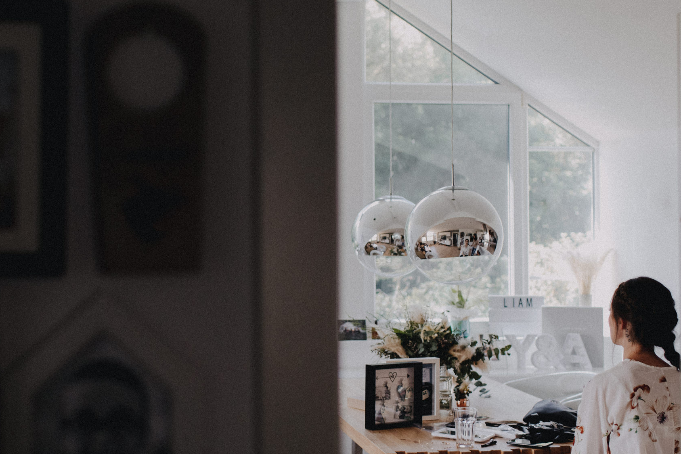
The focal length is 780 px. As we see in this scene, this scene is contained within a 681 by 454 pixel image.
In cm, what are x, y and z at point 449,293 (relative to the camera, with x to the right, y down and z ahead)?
(92, 56, 673)

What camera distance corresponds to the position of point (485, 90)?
712 cm

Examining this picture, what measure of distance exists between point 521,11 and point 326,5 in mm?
4993

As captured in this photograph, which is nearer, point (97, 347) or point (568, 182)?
point (97, 347)

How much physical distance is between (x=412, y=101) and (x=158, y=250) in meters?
6.27

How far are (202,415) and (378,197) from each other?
5.71 meters

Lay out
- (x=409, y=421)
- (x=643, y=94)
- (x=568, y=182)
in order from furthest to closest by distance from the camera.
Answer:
(x=568, y=182)
(x=643, y=94)
(x=409, y=421)

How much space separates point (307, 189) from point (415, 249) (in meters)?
2.60

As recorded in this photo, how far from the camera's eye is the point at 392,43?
688 cm

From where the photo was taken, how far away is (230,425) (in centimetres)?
85

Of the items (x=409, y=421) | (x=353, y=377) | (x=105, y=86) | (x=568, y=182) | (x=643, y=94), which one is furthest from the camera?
(x=568, y=182)

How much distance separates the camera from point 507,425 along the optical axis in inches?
134

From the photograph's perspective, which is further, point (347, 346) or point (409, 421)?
point (347, 346)

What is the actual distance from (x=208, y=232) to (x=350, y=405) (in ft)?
10.0

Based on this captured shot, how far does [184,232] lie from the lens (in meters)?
0.83

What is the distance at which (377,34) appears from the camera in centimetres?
684

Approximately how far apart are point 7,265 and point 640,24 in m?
4.81

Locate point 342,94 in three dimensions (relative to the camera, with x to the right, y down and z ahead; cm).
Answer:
(1, -113, 663)

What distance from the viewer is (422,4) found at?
6.60 m

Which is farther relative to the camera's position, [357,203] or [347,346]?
[357,203]

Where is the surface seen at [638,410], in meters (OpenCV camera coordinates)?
(0.95, 0.59, 2.59)

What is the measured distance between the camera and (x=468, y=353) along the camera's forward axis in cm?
355

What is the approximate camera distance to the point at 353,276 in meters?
6.50
